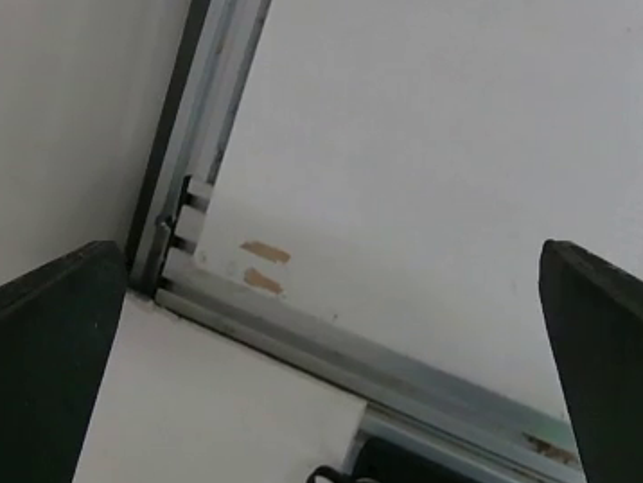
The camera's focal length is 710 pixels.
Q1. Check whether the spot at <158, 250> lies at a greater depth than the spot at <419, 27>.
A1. yes

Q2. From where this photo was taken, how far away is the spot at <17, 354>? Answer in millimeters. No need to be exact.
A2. 109 mm

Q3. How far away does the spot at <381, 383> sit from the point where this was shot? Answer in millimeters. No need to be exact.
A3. 418 mm

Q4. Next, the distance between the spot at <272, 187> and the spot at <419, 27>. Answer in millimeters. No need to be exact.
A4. 129 mm

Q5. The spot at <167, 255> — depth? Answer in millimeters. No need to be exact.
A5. 461 mm

